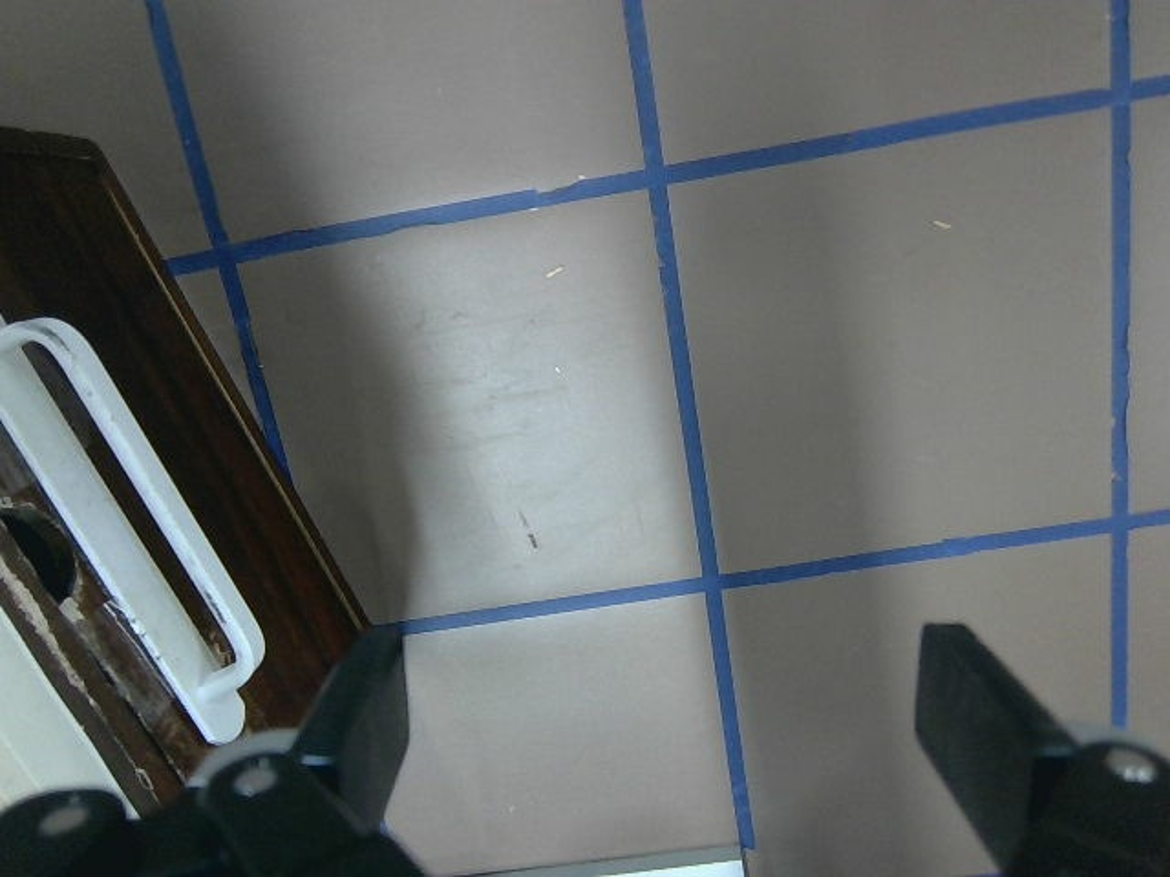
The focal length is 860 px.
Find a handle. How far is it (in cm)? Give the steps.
Position in the image: (205, 686)
Edge pixels: (10, 326), (242, 703)
Size in the image = √((242 - 10)² + (703 - 326)²) = 443 px
True size ≈ 17.5 cm
Depth = focal length × true size / size in the image = 860 × 17.5 / 443 = 34.0 cm
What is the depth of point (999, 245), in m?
0.45
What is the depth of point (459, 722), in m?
0.54
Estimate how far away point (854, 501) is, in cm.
49.5
